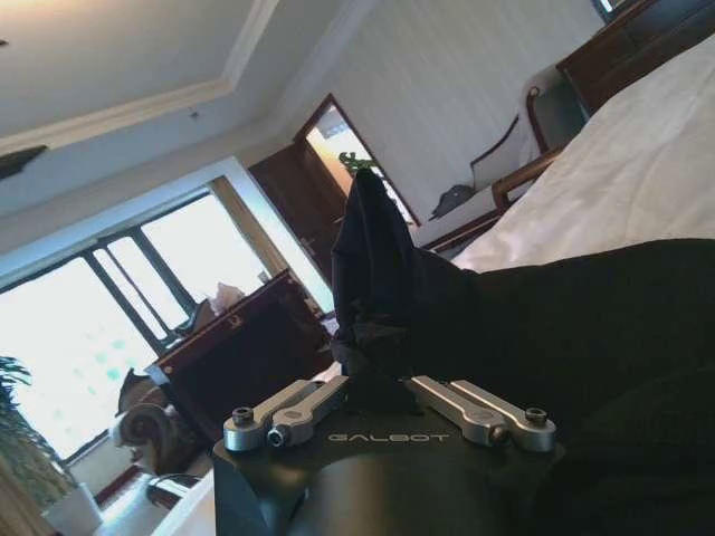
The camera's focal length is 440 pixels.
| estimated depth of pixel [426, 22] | 3624 mm |
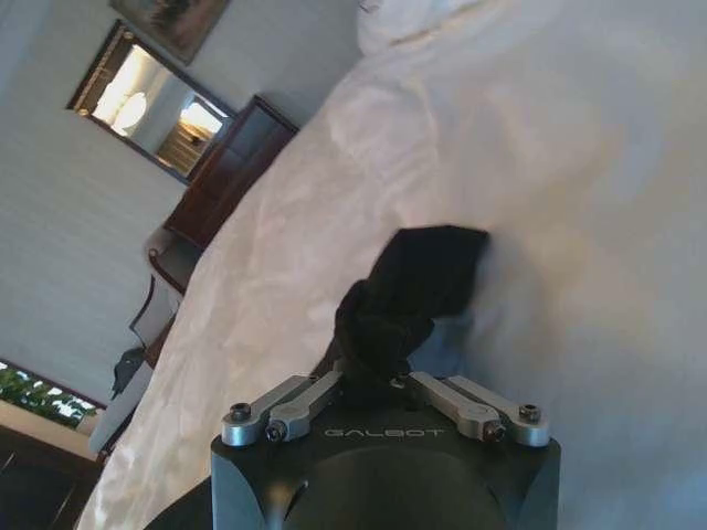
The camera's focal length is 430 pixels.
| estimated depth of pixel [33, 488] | 4102 mm |
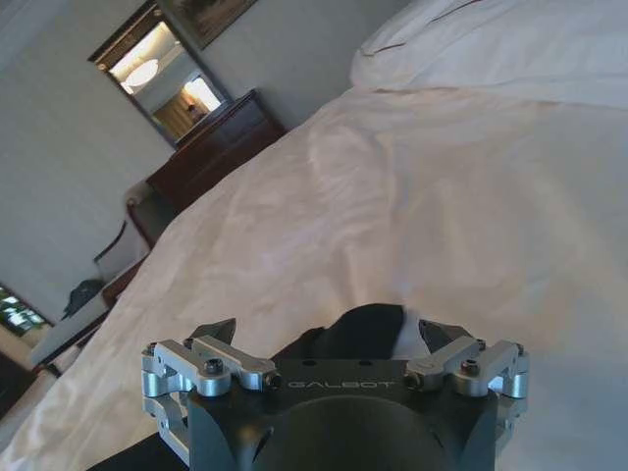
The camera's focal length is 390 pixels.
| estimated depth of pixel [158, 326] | 643 mm |
